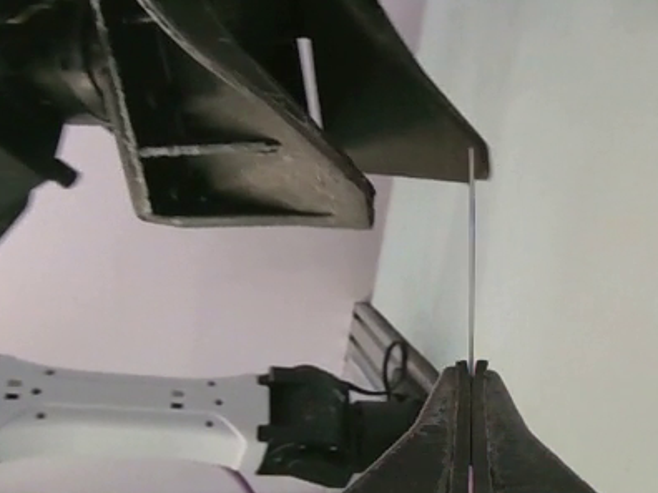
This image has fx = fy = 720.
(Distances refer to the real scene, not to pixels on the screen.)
**I'd like to know the distance between the point at 250,336 and the point at 216,77.**
~27.8 in

**Straight-line distance, the point at 72,88 to the point at 600,67?**
Approximately 11.8 in.

**Calculate the distance from the point at 78,146 to the point at 476,337.**
They're about 19.5 in apart.

**The point at 250,336 — depth?**
Close to 35.9 in.

**distance camera the point at 78,146**
Around 32.9 in.

**What distance separates the point at 476,337 from the camera?**
Its depth is about 22.2 in.

